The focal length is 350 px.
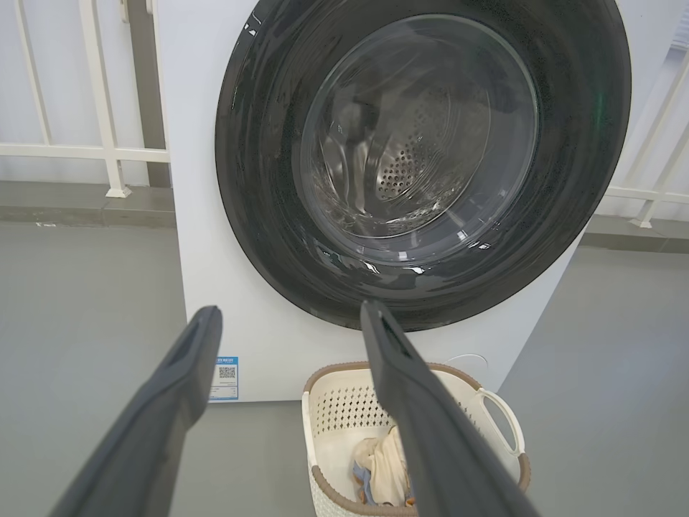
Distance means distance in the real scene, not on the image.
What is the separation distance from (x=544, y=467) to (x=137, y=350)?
0.738 metres

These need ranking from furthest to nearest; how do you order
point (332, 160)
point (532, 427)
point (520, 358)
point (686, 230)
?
point (686, 230), point (520, 358), point (532, 427), point (332, 160)

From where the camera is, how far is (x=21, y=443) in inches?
17.96

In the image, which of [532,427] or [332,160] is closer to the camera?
[332,160]

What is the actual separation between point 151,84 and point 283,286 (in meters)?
0.870

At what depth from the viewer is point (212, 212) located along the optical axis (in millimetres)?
407

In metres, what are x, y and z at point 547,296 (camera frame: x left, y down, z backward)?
(-0.319, 0.060, -0.597)

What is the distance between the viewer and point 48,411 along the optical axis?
1.657 ft

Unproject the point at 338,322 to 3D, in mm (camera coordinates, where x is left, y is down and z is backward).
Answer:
(9, 88, -489)

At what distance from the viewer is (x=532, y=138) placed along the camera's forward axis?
44.2 cm

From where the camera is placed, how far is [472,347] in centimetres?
62.6

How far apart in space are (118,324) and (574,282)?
51.89 inches

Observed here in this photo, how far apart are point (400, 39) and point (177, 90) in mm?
239

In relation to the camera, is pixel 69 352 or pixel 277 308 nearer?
pixel 277 308

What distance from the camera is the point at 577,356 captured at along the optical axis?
879mm

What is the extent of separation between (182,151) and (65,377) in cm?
49.4

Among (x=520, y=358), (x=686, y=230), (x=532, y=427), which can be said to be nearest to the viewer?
(x=532, y=427)

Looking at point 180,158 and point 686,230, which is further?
point 686,230

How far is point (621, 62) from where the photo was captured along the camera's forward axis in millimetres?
378

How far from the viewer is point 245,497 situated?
1.540 feet

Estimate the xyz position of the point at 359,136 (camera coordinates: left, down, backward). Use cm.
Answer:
(-1.9, -15.3, -44.9)

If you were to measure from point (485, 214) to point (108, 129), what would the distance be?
41.29 inches

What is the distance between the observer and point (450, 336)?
601 mm
